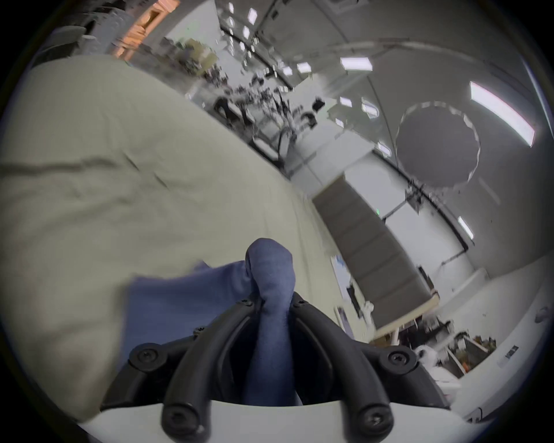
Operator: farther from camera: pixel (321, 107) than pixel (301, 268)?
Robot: yes
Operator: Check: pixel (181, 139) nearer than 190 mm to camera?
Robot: no
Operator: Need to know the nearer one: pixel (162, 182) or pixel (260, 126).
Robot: pixel (162, 182)
